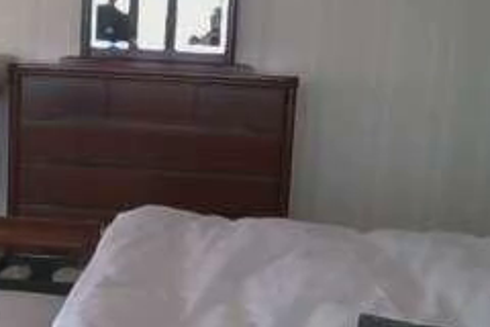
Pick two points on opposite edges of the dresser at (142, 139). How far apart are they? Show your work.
True span ≈ 111.9 cm
Endpoints: (12, 137), (291, 142)
Span in the image = √((291 - 12)² + (142 - 137)²) = 279 px
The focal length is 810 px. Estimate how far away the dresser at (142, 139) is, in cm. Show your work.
Distance = focal length × true span / span in the image = 810 × 111.9 / 279 = 324.9 cm
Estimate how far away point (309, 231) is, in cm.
161.0
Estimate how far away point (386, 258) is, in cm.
150.4
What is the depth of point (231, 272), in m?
1.342
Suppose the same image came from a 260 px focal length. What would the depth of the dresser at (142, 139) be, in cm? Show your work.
Distance = focal length × true span / span in the image = 260 × 111.9 / 279 = 104.3 cm
